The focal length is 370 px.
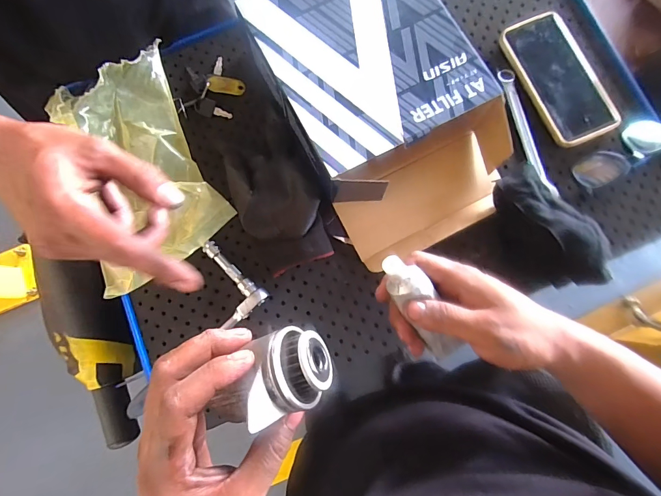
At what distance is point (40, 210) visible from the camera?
0.706 ft

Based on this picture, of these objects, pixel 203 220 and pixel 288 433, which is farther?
pixel 203 220

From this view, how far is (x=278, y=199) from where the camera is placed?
422mm

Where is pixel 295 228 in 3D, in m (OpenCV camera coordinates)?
(-0.040, -0.023, 0.422)

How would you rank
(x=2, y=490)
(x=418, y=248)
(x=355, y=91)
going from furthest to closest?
(x=2, y=490) > (x=418, y=248) > (x=355, y=91)

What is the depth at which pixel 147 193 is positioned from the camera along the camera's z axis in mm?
253

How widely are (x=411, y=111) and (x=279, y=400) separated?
296 millimetres

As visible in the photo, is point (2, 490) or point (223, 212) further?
point (2, 490)

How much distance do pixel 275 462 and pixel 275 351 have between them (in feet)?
0.232

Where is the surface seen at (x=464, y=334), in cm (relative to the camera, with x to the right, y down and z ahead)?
(9.9, 6.4, 27.9)

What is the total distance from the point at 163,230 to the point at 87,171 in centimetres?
6.3

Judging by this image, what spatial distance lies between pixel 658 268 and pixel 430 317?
1590mm

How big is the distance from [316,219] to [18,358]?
172.2 centimetres

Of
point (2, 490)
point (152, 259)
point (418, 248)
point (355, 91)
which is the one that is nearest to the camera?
point (152, 259)

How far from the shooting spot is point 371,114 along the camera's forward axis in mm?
371

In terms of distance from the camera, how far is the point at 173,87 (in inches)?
17.87

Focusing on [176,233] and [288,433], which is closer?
[288,433]

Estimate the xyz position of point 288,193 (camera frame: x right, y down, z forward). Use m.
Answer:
(-0.049, -0.064, 0.422)

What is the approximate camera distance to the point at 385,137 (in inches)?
14.26

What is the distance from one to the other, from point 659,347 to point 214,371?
137.0 centimetres

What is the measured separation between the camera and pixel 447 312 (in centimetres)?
28.3

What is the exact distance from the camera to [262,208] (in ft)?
1.383

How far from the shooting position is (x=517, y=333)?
27.4cm
